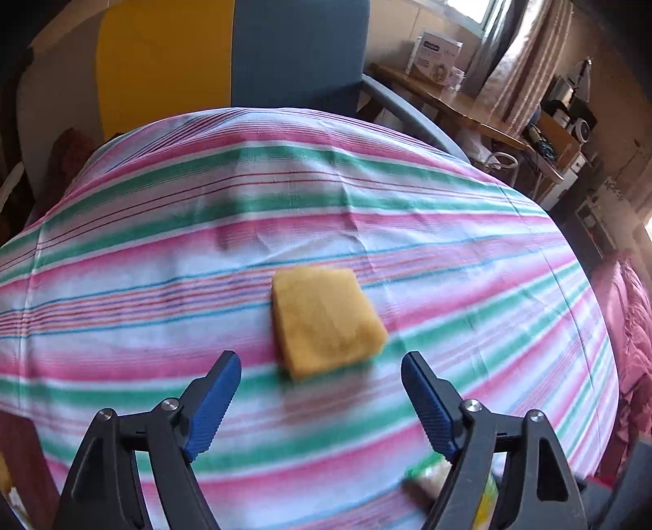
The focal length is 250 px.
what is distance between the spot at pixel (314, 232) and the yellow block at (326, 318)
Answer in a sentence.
My estimate is 8.9 cm.
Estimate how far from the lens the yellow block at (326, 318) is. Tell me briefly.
Looks like 14.5 cm.
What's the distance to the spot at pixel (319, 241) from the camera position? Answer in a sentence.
The camera is 20.6 cm from the spot at pixel (319, 241).
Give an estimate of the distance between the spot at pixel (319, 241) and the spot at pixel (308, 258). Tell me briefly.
Roughly 1.9 cm.
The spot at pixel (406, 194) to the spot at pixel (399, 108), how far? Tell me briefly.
About 40.6 cm.
